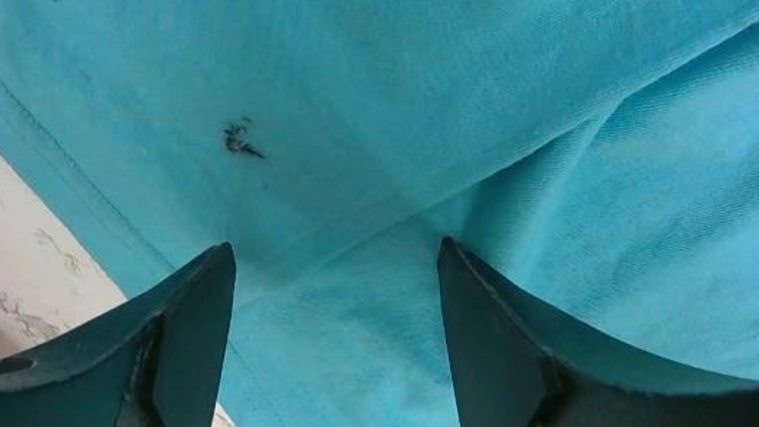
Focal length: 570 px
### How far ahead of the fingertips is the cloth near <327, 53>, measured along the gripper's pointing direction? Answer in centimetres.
2.5

